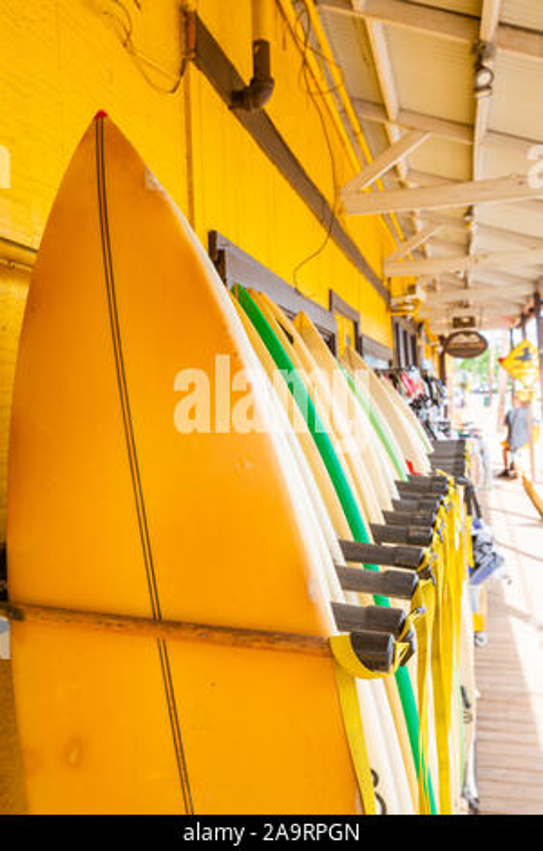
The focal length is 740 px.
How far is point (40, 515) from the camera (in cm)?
122.9
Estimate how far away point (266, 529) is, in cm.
115.8
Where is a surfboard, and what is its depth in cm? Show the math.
Location: (154, 533)
Opposite edges: (95, 120), (203, 810)
Apparent size = √((203 - 95)² + (810 - 120)²) = 698 px
Real size ≈ 114.8 cm
Distance from the camera = focal length × real size / apparent size = 740 × 114.8 / 698 = 121.7 cm
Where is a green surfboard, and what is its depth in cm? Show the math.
Location: (339, 491)
Opposite edges: (238, 285), (433, 813)
Apparent size = √((433 - 238)² + (813 - 285)²) = 563 px
Real size ≈ 116.8 cm
Distance from the camera = focal length × real size / apparent size = 740 × 116.8 / 563 = 153.5 cm
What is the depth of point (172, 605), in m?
1.186
